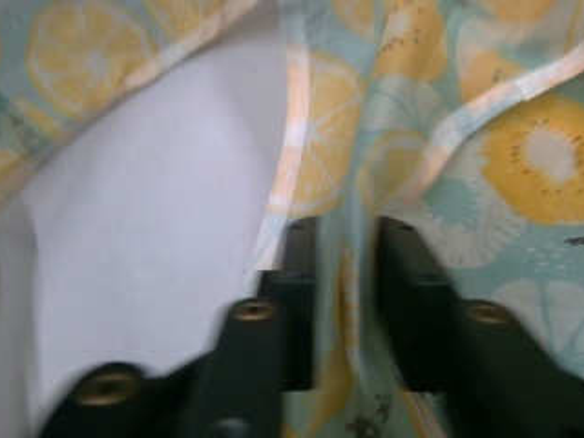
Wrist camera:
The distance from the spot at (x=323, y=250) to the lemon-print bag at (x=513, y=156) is 2.8 in.
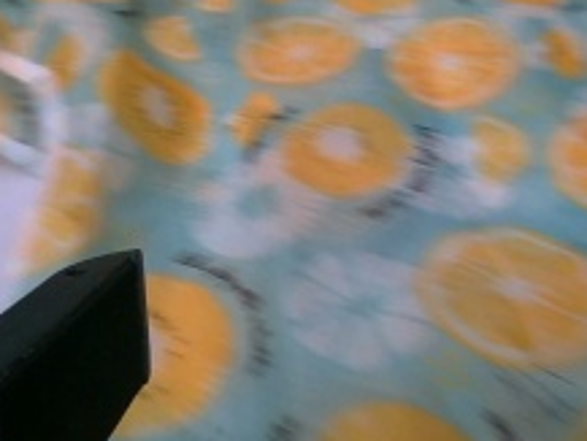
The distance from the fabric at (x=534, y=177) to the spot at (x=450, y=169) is 1.1 in.
